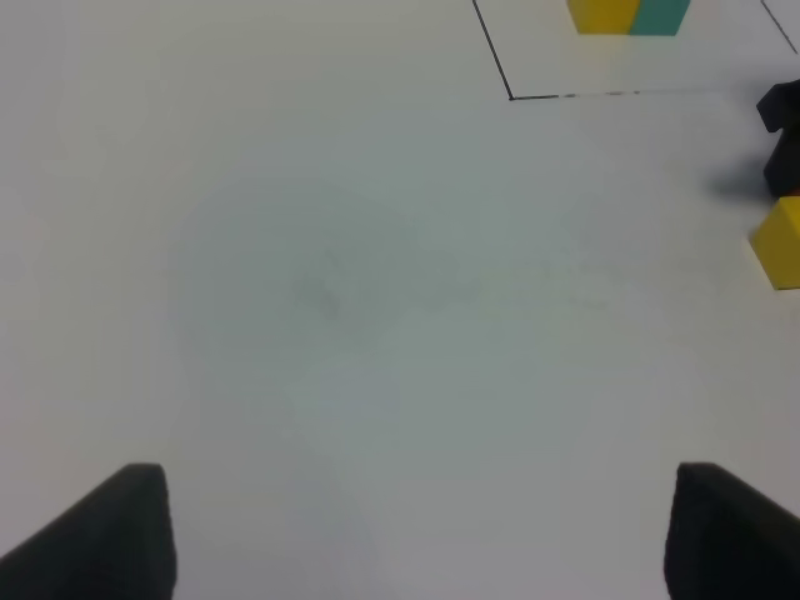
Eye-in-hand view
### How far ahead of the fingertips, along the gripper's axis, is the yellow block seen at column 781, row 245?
12.1 in or so.

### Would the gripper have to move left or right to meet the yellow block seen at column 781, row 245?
Right.

